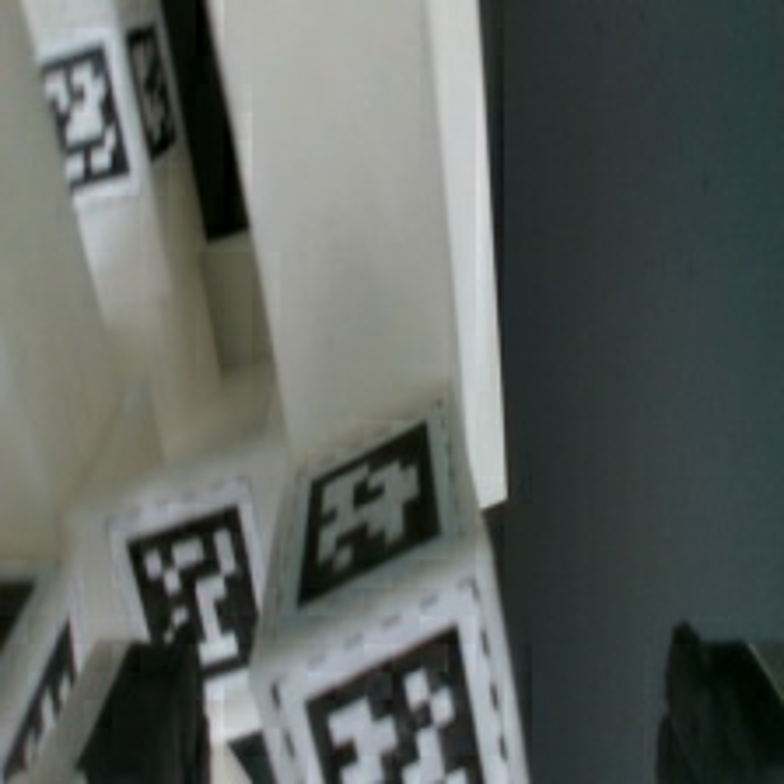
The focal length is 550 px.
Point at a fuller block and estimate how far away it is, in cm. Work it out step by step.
Pixel: (379, 656)
Endpoints: (262, 629), (493, 592)
Size in pixels = √((493 - 262)² + (629 - 592)²) = 234 px
Real size ≈ 2.8 cm
Distance from the camera = focal length · real size / size in pixels = 550 · 2.8 / 234 = 6.6 cm
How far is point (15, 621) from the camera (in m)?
0.080
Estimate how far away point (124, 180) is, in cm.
14.0
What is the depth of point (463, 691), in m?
0.068
